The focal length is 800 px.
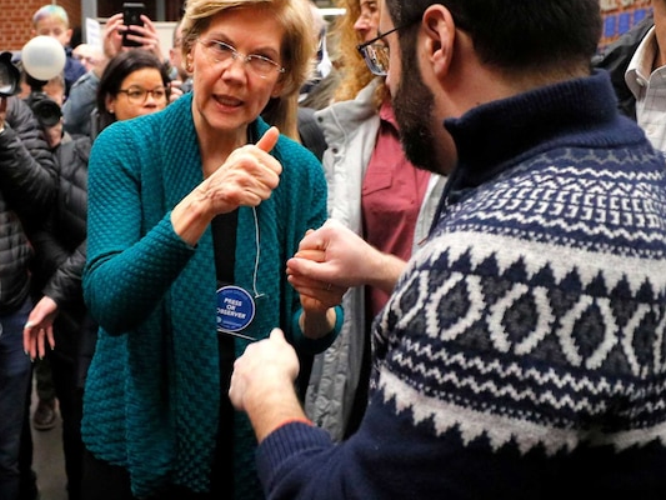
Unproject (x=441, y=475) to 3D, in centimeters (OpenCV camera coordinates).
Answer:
(10, 21, 77)

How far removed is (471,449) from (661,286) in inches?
9.8

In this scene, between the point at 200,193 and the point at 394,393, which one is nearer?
the point at 394,393

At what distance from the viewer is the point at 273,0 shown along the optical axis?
5.49 ft

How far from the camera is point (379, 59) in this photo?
59.0 inches

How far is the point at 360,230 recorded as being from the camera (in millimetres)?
2256

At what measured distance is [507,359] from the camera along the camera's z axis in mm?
751

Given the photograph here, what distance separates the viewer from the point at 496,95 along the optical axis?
0.91 metres

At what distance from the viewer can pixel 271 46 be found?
1705 millimetres

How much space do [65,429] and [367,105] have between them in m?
1.85

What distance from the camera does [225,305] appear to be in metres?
1.67

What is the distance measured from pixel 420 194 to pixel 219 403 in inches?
34.8

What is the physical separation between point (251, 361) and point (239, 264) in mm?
590

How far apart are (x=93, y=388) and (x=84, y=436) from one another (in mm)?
101

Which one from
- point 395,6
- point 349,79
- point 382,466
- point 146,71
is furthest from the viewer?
point 146,71

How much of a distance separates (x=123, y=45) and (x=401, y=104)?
254 centimetres

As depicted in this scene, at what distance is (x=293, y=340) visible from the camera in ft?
5.73

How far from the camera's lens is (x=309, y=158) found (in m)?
1.84

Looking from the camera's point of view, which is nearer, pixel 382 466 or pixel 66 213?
pixel 382 466

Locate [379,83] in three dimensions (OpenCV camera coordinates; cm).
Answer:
(13, -48, 231)

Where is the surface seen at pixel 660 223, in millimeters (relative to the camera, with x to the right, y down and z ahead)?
(337, -28, 812)

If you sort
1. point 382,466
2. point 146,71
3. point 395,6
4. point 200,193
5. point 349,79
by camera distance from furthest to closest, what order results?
point 146,71 > point 349,79 > point 200,193 > point 395,6 > point 382,466

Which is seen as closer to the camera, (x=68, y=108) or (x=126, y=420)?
(x=126, y=420)
